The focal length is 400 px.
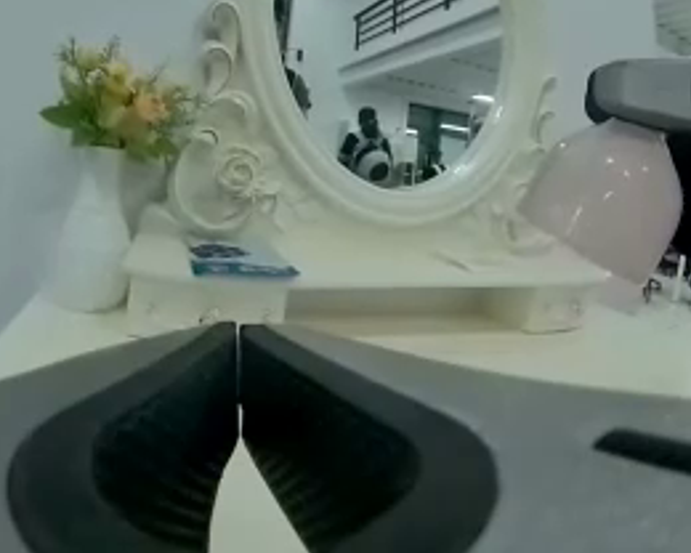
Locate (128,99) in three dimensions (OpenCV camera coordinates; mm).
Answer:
(-224, -178, 349)

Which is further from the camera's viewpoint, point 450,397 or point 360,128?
point 360,128

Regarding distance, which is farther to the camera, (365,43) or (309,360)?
(365,43)

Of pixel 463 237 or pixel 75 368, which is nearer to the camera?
pixel 75 368

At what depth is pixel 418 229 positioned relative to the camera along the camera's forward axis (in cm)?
62.9

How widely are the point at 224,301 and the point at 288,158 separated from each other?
21.2 cm

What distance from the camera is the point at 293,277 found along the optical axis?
0.435 meters

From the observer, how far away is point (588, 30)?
0.680m

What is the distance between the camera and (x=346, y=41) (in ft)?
1.753

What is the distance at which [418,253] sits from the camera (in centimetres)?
63.1

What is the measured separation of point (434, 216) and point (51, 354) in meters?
0.535

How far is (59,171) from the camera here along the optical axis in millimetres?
427

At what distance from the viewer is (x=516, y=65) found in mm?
654

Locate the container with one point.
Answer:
[604,198]

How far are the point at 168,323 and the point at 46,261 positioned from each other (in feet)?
0.759

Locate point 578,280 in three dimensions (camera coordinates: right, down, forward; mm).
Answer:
(357, 22, 632)

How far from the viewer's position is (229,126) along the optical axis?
1.544 feet

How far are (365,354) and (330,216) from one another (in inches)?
18.76
